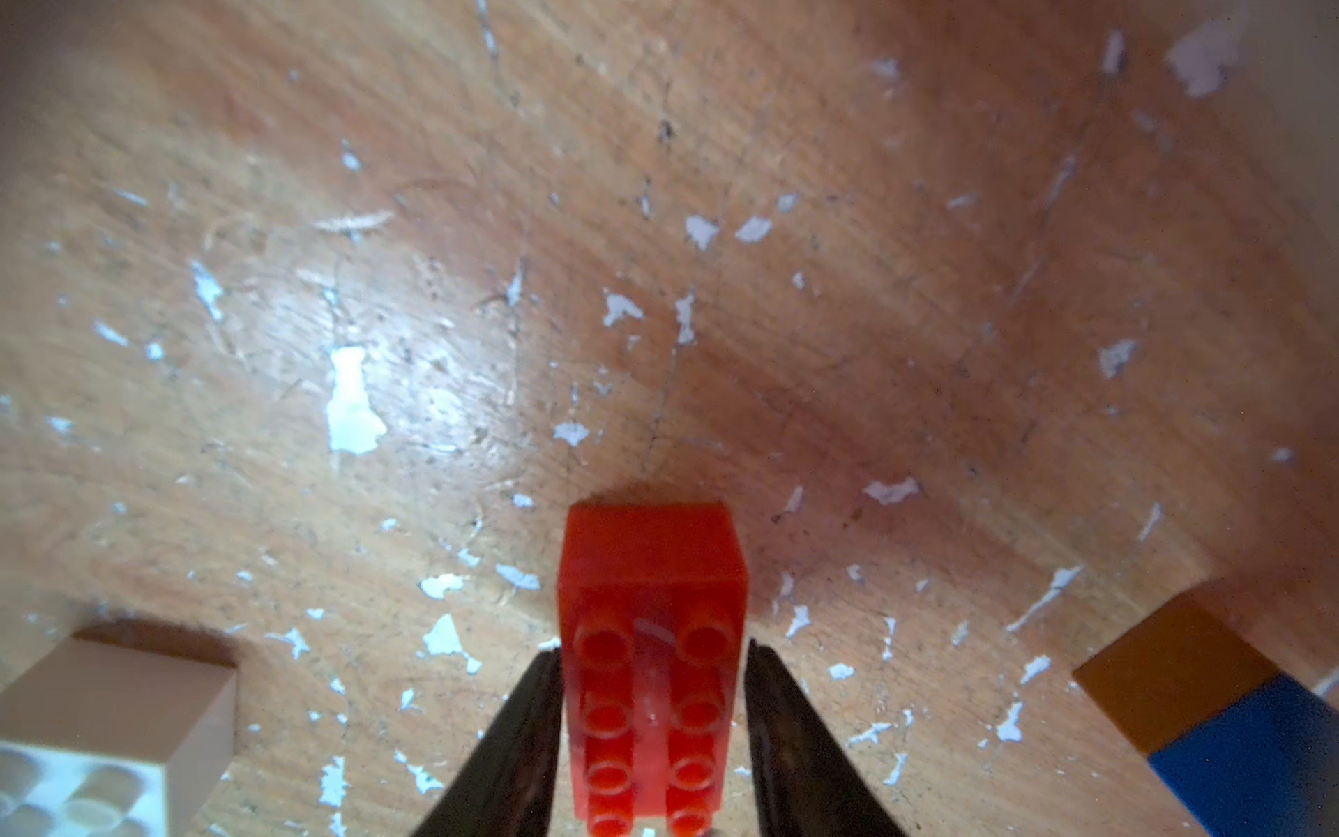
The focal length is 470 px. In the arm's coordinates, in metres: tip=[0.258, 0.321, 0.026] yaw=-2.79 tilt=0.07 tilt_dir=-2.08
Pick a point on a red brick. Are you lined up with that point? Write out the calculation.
Red brick: at (653, 552)
Where the gripper would land: (658, 675)
Offset right in the picture ~ -0.001 m
Offset up in the picture ~ 0.031 m
Picture right, in the arm's axes = (cos(yaw), sin(yaw)) = (cos(-2.79), sin(-2.79)) = (-0.939, -0.344)
Picture up, in the arm's axes = (-sin(yaw), cos(yaw)) = (0.344, -0.939)
Move = offset right * picture right + offset up * picture up = -0.001 * (-0.939, -0.344) + 0.031 * (0.344, -0.939) = (0.012, -0.029) m
Target = tip + move = (0.258, 0.321) + (0.012, -0.029) = (0.270, 0.292) m
Length of the move = sqrt(0.012**2 + (-0.029)**2) = 0.031 m
Lined up (within 0.02 m)? 0.031 >= 0.02, so no
